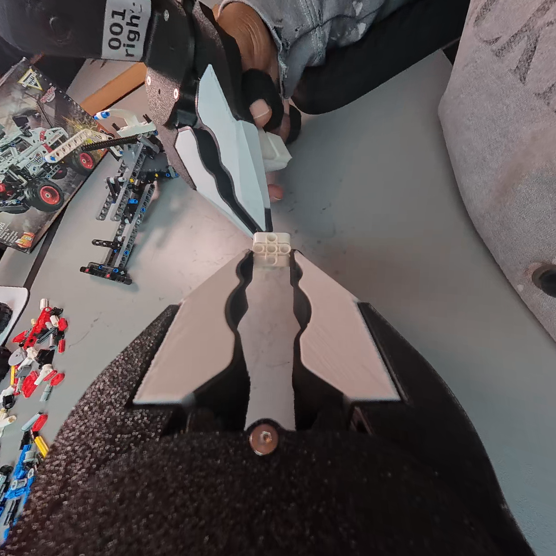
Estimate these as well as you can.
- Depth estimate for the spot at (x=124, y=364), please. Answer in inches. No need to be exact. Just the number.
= 3
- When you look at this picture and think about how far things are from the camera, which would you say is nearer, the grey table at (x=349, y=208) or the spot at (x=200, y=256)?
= grey table at (x=349, y=208)
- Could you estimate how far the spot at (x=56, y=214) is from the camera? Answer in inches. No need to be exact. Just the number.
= 17
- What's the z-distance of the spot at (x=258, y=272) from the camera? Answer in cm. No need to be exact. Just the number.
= 21
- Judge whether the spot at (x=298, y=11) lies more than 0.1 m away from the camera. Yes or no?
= yes
